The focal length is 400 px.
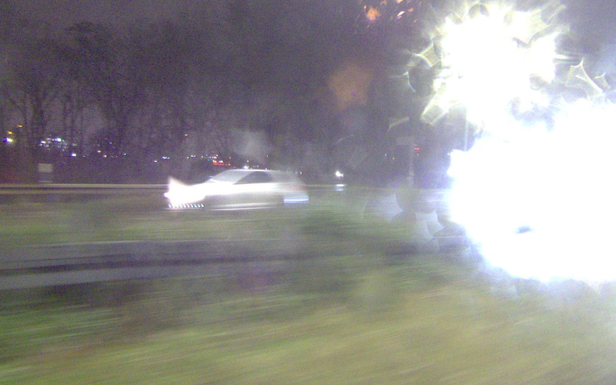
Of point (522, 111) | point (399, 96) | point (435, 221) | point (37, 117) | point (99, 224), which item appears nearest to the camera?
point (99, 224)

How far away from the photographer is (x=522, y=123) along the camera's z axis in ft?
22.2

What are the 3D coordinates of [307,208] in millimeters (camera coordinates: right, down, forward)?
(-4, 157, 4224)

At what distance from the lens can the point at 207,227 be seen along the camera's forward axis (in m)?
3.50

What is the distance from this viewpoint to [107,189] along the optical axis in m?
13.1

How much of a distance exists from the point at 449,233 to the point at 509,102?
93.1ft

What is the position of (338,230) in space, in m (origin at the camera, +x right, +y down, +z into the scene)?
(0.31, 0.37, 4.04)

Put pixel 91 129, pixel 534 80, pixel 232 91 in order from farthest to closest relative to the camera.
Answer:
pixel 91 129 > pixel 232 91 > pixel 534 80

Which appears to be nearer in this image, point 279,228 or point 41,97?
point 279,228

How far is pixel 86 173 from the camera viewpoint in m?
14.7

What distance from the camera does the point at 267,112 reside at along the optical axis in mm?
19754

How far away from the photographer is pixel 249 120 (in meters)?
20.0

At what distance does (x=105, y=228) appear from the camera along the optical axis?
10.8 feet

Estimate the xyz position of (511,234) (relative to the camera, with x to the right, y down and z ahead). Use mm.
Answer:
(2798, 553, 5451)

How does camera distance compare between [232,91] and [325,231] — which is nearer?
[325,231]

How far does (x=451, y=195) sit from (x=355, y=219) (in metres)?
20.2

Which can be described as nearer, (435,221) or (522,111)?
(435,221)

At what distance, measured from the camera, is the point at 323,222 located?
4.02m

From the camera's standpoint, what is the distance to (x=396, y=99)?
2557 centimetres

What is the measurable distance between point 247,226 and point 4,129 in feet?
117

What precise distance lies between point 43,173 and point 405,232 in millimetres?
12082

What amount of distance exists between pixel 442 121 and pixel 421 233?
4169 centimetres

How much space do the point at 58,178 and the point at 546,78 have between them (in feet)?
48.8
